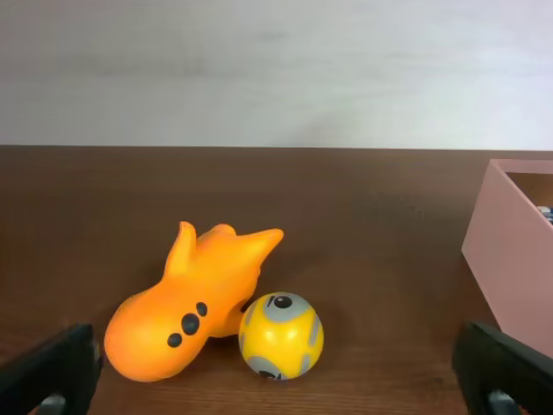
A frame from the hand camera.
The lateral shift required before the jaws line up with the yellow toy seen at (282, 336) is 0.1 in right.
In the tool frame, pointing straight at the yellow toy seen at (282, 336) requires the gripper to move down.
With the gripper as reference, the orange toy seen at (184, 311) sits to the left.
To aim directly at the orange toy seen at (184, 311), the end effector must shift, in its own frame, down.
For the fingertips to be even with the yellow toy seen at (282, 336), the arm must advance 4.3 in.
